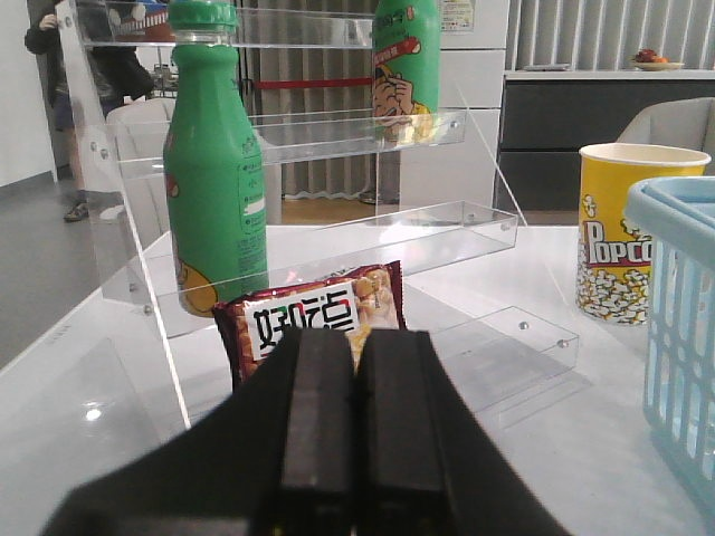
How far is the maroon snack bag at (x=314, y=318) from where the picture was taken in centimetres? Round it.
37

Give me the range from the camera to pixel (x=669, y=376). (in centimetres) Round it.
37

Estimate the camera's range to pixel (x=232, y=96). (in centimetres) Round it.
36

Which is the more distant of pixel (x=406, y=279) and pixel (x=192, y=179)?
pixel (x=406, y=279)

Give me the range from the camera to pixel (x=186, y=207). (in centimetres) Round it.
36

